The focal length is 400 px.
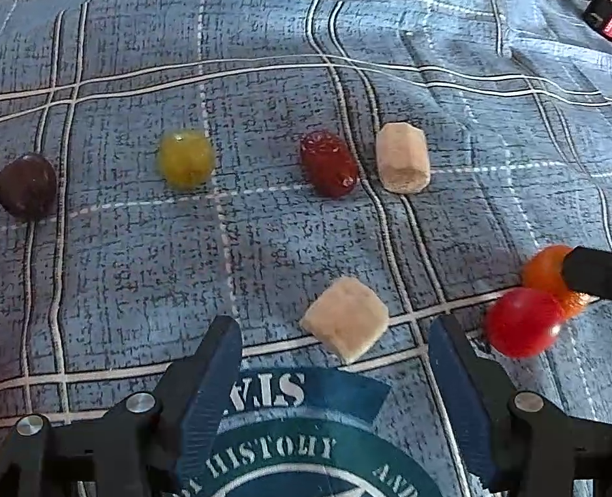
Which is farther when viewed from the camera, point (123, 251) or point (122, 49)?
point (122, 49)

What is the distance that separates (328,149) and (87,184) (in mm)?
109

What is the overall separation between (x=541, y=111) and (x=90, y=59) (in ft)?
0.971

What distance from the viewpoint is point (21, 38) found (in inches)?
6.40

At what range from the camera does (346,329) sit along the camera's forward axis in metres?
0.132

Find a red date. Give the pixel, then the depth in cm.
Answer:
(329, 162), 17.0 cm

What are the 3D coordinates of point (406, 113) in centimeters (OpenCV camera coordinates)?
(5.2, -7.0, 19.5)

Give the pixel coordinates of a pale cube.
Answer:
(346,319)

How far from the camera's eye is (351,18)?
23.1 cm

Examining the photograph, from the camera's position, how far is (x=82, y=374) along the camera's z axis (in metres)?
0.128

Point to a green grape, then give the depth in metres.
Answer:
(185, 159), 0.157 metres

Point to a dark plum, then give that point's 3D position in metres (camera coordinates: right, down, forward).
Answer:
(27, 185), at (-0.117, -0.024, 0.137)

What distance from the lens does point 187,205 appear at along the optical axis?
164mm

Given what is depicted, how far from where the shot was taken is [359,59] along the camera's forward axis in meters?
0.223

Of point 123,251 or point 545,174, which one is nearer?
point 123,251

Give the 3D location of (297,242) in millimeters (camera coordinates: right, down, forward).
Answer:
(-4, -3, 165)

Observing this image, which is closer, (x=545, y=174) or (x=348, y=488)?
(x=348, y=488)

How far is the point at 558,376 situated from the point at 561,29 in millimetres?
357

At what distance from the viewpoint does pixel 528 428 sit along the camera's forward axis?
0.066 metres

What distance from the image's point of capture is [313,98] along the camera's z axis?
193 mm
